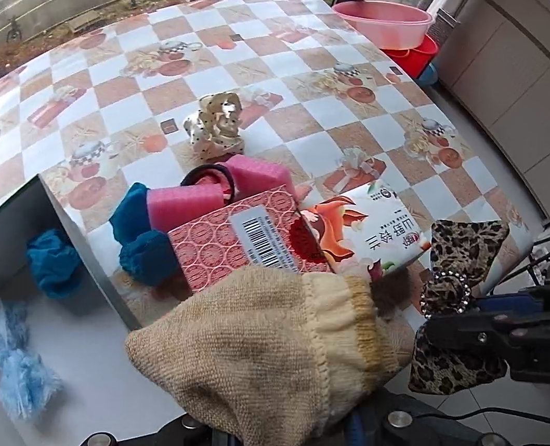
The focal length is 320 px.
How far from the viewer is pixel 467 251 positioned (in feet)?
0.569

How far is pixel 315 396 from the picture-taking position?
7.0 cm

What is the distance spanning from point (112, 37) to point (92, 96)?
0.546ft

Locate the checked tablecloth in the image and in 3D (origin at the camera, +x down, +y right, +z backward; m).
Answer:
[303, 97], at (-0.192, 0.040, -0.456)

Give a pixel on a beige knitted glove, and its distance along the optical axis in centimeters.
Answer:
(262, 356), 7.2 centimeters

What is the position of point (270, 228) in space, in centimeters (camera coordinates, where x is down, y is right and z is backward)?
(0.3, -0.3, -18.2)

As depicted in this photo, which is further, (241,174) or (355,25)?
(355,25)

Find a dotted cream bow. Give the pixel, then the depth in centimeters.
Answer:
(220, 125), 36.8 centimeters

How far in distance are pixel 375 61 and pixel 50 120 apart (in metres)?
0.564

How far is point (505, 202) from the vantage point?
441mm

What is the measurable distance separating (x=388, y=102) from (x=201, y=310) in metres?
0.511

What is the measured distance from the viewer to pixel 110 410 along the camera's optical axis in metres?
0.235

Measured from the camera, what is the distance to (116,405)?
239 millimetres

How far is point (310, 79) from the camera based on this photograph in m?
0.479

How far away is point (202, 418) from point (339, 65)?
0.570 meters

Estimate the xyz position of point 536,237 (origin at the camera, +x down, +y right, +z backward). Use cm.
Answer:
(0.6, 127.6, -118.5)

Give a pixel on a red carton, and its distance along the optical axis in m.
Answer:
(246,242), 0.176 m

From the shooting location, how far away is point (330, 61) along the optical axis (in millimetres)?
512

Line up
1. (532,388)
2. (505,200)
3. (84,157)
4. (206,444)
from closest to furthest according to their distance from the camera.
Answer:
1. (206,444)
2. (84,157)
3. (505,200)
4. (532,388)

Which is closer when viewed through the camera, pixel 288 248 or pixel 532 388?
pixel 288 248

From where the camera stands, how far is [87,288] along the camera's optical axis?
287mm
